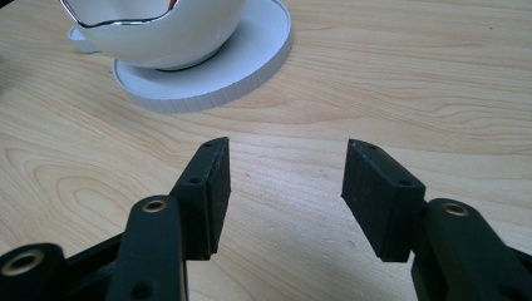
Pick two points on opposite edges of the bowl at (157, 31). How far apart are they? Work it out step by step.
Real size ≈ 10.0 cm
Edge pixels: (83, 35), (230, 35)
Size in pixels = 230 - 83 = 147 px
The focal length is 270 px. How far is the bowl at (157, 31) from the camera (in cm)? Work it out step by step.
Distance = focal length × real size / size in pixels = 270 × 10.0 / 147 = 18.4 cm
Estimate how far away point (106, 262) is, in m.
0.068
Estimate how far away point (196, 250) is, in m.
0.079
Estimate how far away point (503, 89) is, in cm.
17.7
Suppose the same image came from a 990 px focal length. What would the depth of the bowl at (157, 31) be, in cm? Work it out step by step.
Distance = focal length × real size / size in pixels = 990 × 10.0 / 147 = 67.3 cm
